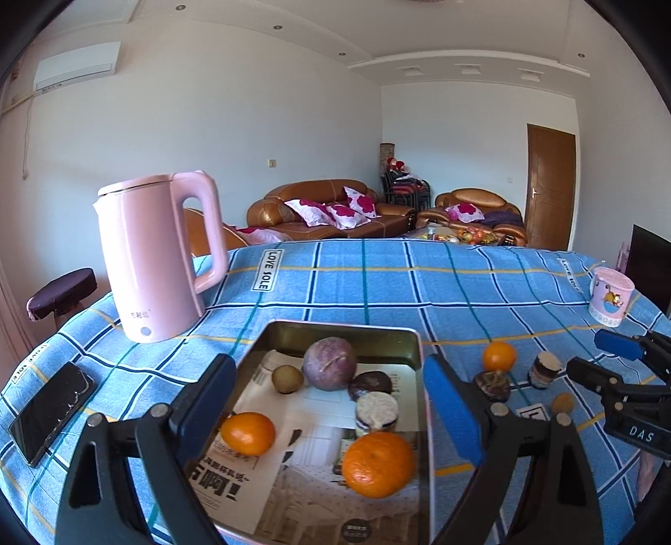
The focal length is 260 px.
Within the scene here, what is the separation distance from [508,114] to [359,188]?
9.364 feet

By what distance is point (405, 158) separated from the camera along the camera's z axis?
3936 millimetres

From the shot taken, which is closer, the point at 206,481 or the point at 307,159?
the point at 206,481

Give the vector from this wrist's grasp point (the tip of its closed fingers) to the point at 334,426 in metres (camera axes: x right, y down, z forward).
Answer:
(0.005, 0.077, 0.054)

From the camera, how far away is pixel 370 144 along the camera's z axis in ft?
12.43

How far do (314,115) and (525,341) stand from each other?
3428 millimetres

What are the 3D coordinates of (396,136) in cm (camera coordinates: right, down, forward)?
(120.9, -268.8, 389.1)

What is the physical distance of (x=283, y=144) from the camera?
2.56m

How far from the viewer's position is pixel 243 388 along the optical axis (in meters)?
0.20

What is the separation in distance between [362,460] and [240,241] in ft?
3.53

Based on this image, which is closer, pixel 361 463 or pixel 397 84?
pixel 361 463

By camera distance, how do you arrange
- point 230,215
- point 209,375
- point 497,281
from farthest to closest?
1. point 230,215
2. point 497,281
3. point 209,375

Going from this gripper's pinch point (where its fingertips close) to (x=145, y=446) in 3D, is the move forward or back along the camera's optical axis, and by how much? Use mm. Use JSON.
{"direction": "back", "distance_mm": 82}

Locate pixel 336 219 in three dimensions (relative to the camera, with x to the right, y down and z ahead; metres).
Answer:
(0.077, -0.653, 2.446)

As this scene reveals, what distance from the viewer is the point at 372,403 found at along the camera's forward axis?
0.17m

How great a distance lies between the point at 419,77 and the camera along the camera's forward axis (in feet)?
9.92

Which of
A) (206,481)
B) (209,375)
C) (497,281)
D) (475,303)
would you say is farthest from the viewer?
(497,281)

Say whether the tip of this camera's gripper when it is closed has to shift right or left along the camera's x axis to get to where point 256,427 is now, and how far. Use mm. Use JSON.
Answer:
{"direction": "left", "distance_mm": 49}

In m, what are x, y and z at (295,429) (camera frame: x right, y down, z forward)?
(-0.026, 0.114, 0.183)

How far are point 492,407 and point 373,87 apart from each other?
4998mm

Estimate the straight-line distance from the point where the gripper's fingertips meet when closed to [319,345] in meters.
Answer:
0.08

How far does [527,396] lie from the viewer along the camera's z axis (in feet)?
0.59

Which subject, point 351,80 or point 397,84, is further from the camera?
point 397,84

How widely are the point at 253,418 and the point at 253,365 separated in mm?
70

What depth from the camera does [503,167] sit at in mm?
2990

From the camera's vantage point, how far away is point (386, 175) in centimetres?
374.2
